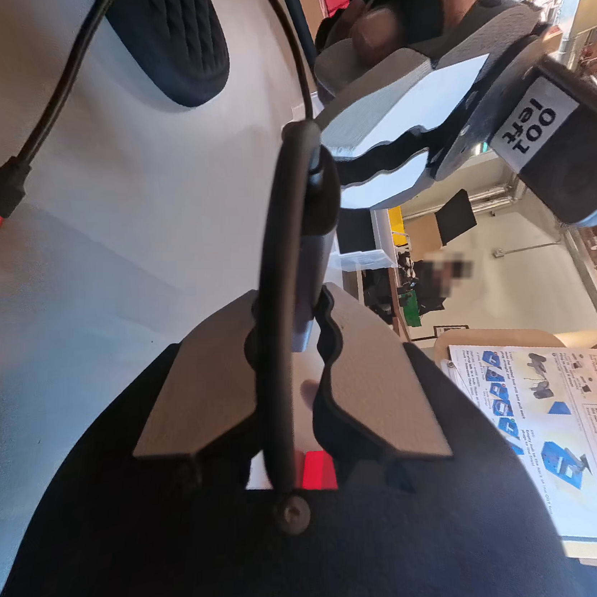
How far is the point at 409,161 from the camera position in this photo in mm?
154

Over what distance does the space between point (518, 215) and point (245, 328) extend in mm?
6027

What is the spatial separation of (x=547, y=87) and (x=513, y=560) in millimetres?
217

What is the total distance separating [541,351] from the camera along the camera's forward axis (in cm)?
53.1

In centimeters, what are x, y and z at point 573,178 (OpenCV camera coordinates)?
(14.2, -6.1, 15.7)

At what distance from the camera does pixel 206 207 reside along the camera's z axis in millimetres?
218

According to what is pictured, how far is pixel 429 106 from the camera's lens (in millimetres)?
130

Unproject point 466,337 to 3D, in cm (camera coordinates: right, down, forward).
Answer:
(31.6, 7.7, 55.1)

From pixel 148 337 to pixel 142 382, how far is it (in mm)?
81

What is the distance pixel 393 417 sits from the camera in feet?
0.229

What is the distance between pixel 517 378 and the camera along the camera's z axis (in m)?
0.510

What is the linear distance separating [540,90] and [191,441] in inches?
9.28

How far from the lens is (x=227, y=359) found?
0.283 feet

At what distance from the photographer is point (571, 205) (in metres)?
0.159

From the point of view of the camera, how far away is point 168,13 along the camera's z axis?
0.191 m

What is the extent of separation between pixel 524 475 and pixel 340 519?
0.040 metres

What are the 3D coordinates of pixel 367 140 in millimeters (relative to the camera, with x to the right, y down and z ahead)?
(27, -62, 118)

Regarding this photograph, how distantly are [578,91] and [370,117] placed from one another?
0.125 meters
